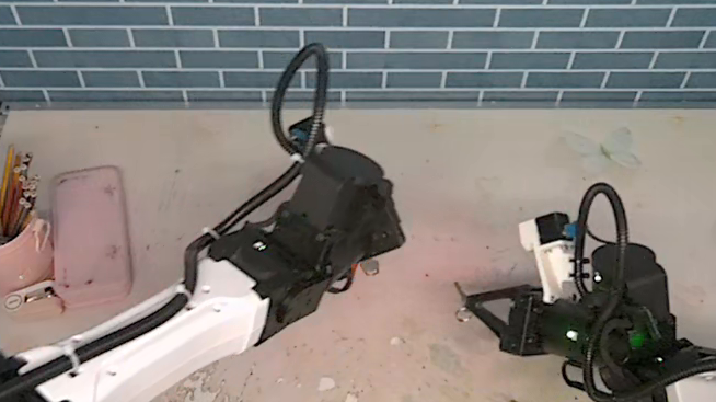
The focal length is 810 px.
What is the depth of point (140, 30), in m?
1.17
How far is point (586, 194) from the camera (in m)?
0.78
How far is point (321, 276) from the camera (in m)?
0.65
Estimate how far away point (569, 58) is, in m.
1.21
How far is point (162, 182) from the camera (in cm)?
113.5
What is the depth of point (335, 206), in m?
0.65
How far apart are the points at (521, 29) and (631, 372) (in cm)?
59.1
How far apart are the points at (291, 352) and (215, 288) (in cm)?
41.8
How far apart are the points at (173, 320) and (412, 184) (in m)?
0.65
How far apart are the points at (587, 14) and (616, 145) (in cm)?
20.2
